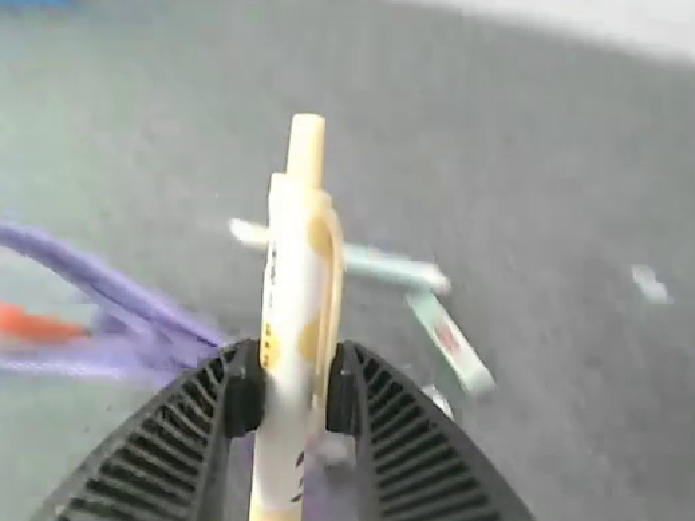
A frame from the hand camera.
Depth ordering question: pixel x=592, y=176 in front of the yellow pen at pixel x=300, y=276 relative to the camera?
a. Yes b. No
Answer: b
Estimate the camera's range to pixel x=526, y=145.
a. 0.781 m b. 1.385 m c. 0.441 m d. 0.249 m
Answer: c
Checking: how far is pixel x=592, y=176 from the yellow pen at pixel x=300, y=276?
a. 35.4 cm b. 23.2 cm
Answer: a
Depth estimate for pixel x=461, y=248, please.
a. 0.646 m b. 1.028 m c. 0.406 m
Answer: c
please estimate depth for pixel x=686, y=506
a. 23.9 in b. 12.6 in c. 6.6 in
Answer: b
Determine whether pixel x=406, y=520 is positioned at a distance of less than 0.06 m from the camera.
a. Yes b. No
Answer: b
